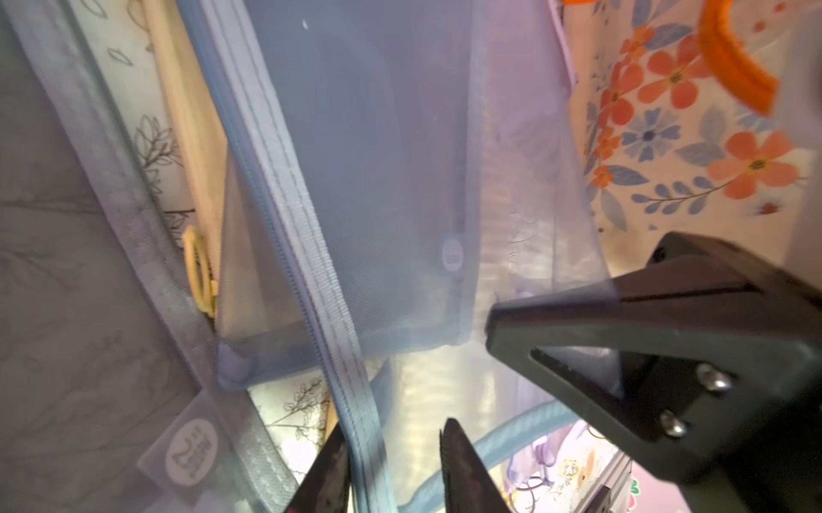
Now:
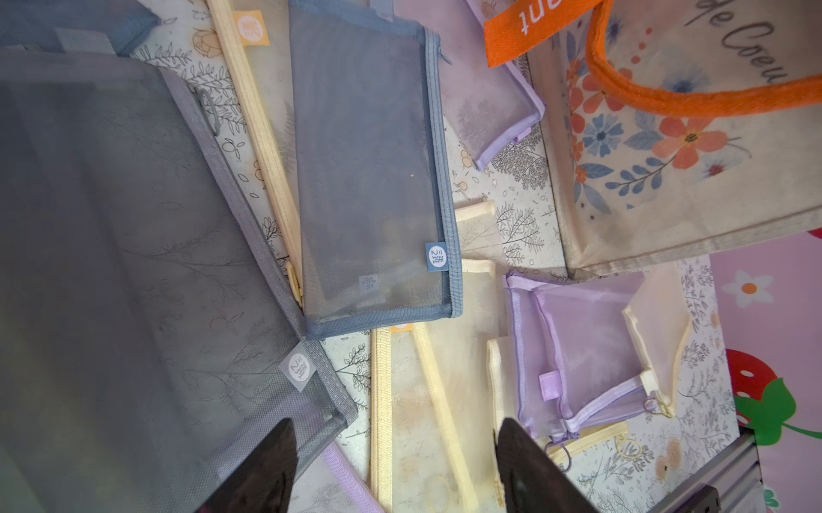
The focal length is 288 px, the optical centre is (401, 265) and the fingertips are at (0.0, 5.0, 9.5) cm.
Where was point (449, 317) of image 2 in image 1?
[453, 344]
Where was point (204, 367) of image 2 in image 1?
out of view
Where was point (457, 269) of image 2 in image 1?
[473, 272]
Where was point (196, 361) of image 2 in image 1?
out of view
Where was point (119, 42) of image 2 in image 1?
out of view
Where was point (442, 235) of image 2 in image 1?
[462, 227]
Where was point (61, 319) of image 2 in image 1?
out of view
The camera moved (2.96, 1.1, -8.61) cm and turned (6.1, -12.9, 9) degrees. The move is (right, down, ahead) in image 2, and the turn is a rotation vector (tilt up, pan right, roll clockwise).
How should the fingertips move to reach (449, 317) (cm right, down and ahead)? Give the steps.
Same point in image 1: (453, 344)
Lens distortion: small
Corrected for the turn = (453, 344) rotated by (-6.1, 12.9, -9) degrees = (543, 370)
Disparity in x = 543 - 449 = 94 px
Pixels from centre = 543 - 401 = 142 px
Depth = (focal length * move right - pixels from centre * move ahead) / disparity = (288 * 2.96 - 142 * (-8.61)) / 94 = (852.48 - (-1222.62)) / 94 = 2075.1 / 94 = 22.1 cm
Right of the camera ~ 3.7 cm
Down from the camera ~ 3.7 cm
Offset = (right, down, depth) - fingertips = (3.7, 3.7, 22.1) - (0.0, 5.0, 9.5) = (3.7, -1.3, 12.6) cm
Would closing now pinch that exact spot? no
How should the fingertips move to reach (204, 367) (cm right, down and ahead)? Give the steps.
Same point in image 1: out of view, so can't triangulate
Estimated depth ~ 16.5 cm
Right of the camera ~ -11.3 cm
Down from the camera ~ 5.4 cm
Offset = (right, down, depth) - fingertips = (-11.3, 5.4, 16.5) - (0.0, 5.0, 9.5) = (-11.3, 0.4, 7.0) cm
Would closing now pinch that exact spot? no
